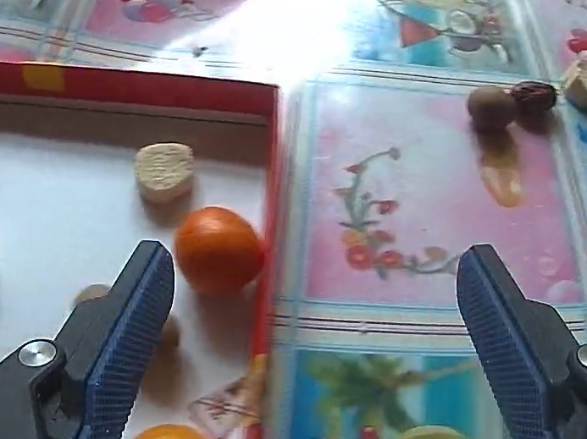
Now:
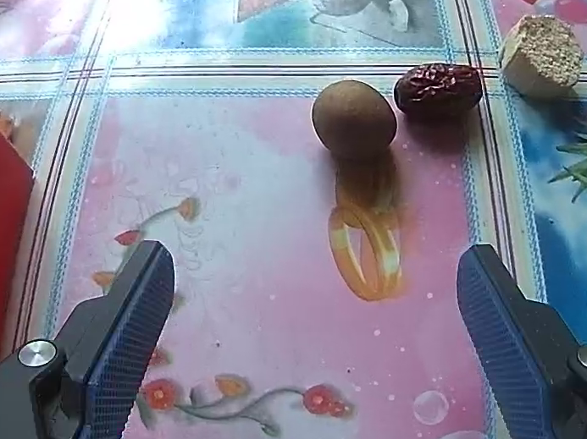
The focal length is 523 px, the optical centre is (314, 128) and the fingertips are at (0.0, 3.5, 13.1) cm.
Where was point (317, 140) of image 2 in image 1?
[468, 120]
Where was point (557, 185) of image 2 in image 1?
out of view
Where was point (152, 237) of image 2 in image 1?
[373, 169]
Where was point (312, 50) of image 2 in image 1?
[452, 69]
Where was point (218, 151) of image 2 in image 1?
[406, 122]
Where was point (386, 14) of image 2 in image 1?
[493, 53]
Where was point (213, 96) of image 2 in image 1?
[395, 90]
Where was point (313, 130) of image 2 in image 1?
[467, 114]
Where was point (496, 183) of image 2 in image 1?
[567, 152]
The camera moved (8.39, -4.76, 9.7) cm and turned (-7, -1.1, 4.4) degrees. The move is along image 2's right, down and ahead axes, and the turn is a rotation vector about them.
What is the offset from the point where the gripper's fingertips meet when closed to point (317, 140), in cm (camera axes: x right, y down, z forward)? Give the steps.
Same point in image 1: (468, 120)
Lens distortion: small
With the camera's turn undone = (468, 120) rotated by (7, 1.1, -4.4) degrees = (477, 43)
Shift in x = 477 - 317 = 160 px
Pixels from centre = 477 - 314 = 163 px
Depth = (focal length × move right - pixels from centre × move ahead) / shift = (523 × 8.39 - 163 × 9.7) / 160 = (4387.97 - 1581.1) / 160 = 2806.87 / 160 = 17.5 cm
Right of the camera = (x - centre x) × depth / focal length = (317 - 314) × 17.5 / 523 = 0.1 cm
Down from the camera = (y - centre y) × depth / focal length = (140 - 128) × 17.5 / 523 = 0.4 cm
From the fingertips = (right, down, depth) - fingertips = (0.1, 0.4, 17.5) - (0.0, 3.5, 13.1) = (0.1, -3.1, 4.4) cm
Between the fingers? no
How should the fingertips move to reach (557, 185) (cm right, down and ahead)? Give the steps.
Same point in image 1: out of view, so can't triangulate
Depth by eye ≈ 16.1 cm
Right of the camera ≈ 8.2 cm
Down from the camera ≈ 1.9 cm
From the fingertips = (right, down, depth) - fingertips = (8.2, 1.9, 16.1) - (0.0, 3.5, 13.1) = (8.2, -1.6, 3.0) cm
Between the fingers? no
